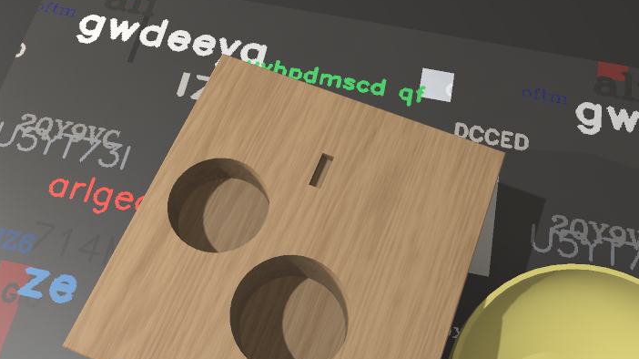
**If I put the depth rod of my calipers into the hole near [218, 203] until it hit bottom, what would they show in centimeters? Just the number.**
2.0

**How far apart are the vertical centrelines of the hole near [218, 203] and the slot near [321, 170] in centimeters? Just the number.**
4.4

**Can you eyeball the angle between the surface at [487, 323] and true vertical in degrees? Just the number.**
40

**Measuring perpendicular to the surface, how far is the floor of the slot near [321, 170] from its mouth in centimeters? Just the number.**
0.5

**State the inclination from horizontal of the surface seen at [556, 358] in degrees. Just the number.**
0

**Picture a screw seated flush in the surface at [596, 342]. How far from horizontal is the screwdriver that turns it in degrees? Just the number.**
58

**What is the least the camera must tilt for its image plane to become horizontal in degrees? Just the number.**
24

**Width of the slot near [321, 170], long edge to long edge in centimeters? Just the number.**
0.5

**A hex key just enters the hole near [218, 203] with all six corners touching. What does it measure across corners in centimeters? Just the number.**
4.1

